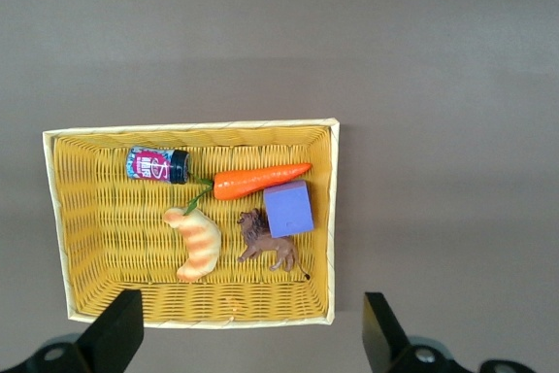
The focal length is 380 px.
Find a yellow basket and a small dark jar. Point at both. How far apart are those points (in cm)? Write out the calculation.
Yellow basket: pixel (76, 220), depth ~ 54.1 cm
Small dark jar: pixel (155, 165), depth ~ 51.1 cm
Difference in the image plane ~ 15.0 cm
Depth difference = 54.1 - 51.1 = 3.0 cm
Distance = sqrt(difference in the image plane**2 + depth difference**2) = sqrt(15.0**2 + 3.0**2) = 15.3 cm
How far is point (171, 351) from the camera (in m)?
0.615
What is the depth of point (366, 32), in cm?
52.6
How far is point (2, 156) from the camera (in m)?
0.565
